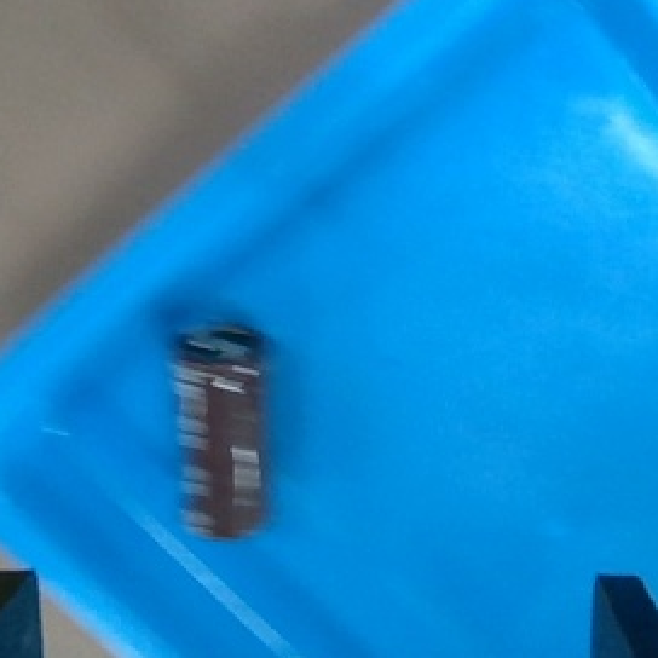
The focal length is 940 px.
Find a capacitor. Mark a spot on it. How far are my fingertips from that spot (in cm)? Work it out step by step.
Where the fingertips would meet: pixel (316, 626), depth ≈ 16.4 cm
Capacitor: pixel (226, 429), depth ≈ 27.8 cm
Ahead = object depth - fingertip depth = 27.8 - 16.4 = 11.4 cm
Right of the fingertips ≈ -3.4 cm
Down from the fingertips ≈ -1.5 cm
Straight-line distance = √(ahead² + right² + down²) = √(11.4² + (-3.4)² + (-1.5)²) = 12.0 cm
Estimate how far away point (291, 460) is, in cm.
31.3
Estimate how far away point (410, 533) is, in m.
0.320
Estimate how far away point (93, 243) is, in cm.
29.1
